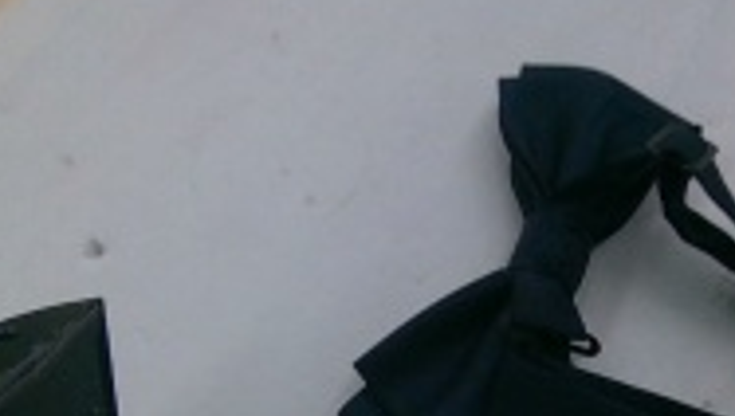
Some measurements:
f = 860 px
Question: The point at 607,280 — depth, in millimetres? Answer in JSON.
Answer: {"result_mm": 206}

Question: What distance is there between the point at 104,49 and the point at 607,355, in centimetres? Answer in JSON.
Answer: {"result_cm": 18}

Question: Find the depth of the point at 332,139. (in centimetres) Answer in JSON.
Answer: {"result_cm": 24}

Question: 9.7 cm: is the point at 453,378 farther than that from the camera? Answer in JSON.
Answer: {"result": true}

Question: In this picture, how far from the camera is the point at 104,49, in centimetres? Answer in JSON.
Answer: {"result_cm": 28}

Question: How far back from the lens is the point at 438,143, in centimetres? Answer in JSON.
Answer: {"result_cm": 24}

